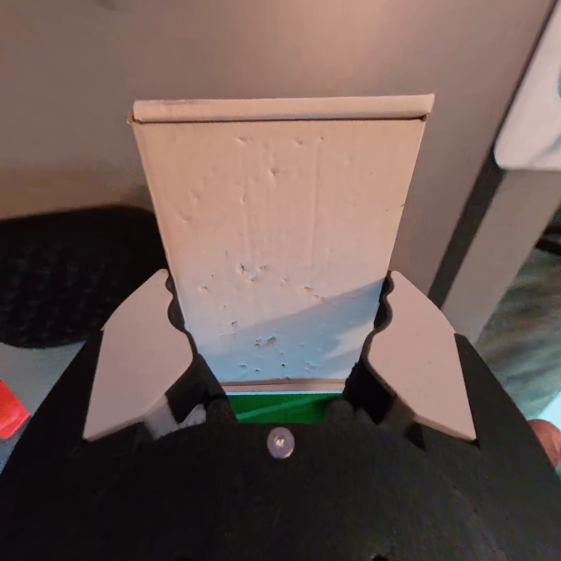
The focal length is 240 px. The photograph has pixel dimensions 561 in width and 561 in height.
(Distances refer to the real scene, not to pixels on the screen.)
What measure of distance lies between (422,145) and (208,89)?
0.731 feet

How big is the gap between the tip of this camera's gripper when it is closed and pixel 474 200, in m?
0.326

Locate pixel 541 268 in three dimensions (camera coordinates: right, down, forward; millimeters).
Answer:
(1922, -92, 1734)

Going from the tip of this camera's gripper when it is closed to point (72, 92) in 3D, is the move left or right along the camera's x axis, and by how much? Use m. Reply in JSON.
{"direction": "left", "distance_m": 0.146}

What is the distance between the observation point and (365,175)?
0.300 ft

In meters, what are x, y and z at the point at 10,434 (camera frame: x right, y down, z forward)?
(-1.214, 0.696, 1.060)

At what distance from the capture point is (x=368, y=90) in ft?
0.707

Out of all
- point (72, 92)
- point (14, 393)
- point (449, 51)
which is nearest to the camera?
point (72, 92)

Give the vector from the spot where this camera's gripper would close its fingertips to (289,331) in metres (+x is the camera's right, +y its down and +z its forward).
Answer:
(0.006, 0.037, -0.014)

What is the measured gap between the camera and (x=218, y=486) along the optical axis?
0.043m

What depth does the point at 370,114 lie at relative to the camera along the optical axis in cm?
8.2

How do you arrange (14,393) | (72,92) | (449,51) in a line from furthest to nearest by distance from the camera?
(14,393), (449,51), (72,92)

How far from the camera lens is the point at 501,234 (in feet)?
1.189

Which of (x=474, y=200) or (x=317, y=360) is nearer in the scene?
(x=317, y=360)

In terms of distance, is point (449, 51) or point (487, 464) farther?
point (449, 51)

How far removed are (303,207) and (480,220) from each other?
0.370 meters

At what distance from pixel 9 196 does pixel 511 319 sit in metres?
2.844

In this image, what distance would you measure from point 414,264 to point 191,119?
0.348 metres

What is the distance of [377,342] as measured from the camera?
0.079 metres

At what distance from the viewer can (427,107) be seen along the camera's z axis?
0.080 metres

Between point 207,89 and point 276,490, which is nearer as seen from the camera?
point 276,490

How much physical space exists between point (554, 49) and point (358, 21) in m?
0.223

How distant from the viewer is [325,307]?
0.123m

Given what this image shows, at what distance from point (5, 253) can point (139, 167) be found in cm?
12.3

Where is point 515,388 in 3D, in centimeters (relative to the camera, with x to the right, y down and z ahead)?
(284.6, 131.1, 285.0)

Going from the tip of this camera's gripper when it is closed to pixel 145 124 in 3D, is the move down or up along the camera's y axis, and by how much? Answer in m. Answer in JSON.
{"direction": "up", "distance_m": 0.045}

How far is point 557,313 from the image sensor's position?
2168 mm
